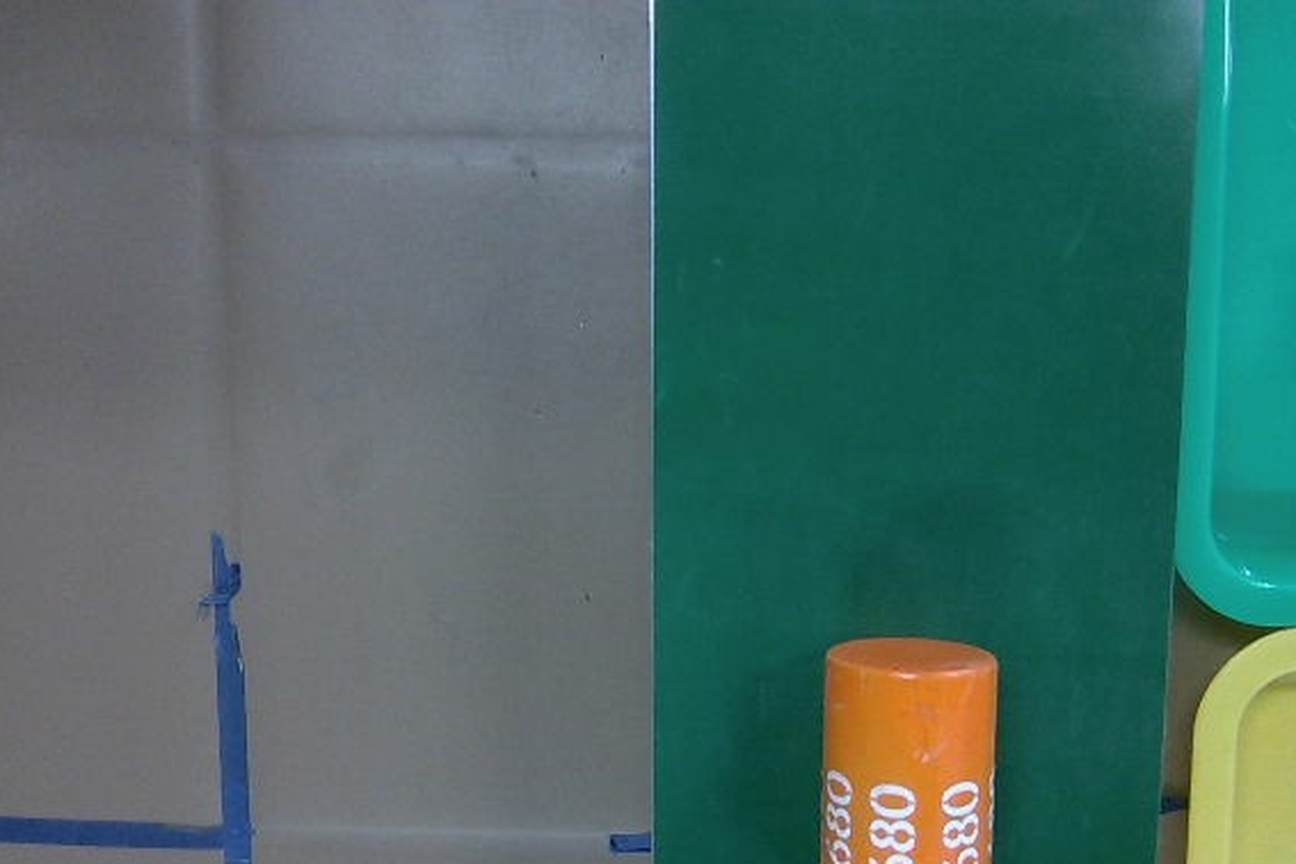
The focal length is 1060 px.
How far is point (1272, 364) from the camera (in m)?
0.362
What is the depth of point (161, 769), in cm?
38.9
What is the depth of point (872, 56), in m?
0.285
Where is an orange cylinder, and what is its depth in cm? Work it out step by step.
Position in the image: (908, 798)
Endpoints: (821, 802), (992, 808)
Size in pixels = sqrt((992 - 821)**2 + (808 - 802)**2) = 171 px
Real size ~ 4.5 cm
Depth = focal length * real size / size in pixels = 1060 * 4.5 / 171 = 27.9 cm
